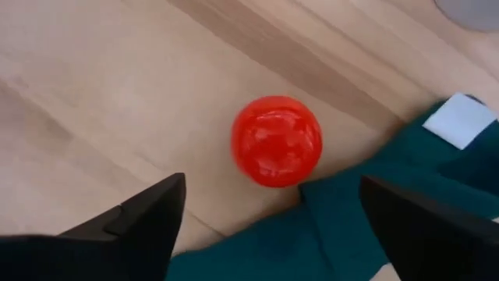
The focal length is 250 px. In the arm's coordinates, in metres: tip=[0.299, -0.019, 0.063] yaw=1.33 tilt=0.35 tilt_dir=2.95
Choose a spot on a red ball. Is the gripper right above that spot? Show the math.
Red ball: pixel (276, 129)
Where the gripper would land: (267, 175)
Gap right in the picture ≈ 0.005 m
Gap up in the picture ≈ 0.025 m
Picture right, in the arm's axes = (cos(yaw), sin(yaw)) = (cos(1.33), sin(1.33)) = (0.238, 0.971)
Picture up, in the arm's axes = (-sin(yaw), cos(yaw)) = (-0.971, 0.238)
Move = gap right · picture right + gap up · picture up = 0.005 · (0.238, 0.971) + 0.025 · (-0.971, 0.238) = (-0.023, 0.011) m
Goal = tip + move = (0.299, -0.019) + (-0.023, 0.011) = (0.276, -0.008) m
Length of the move = √((-0.023)² + 0.011²) = 0.025 m
Lined up (within 0.02 m)? 0.025 ≥ 0.02, so no
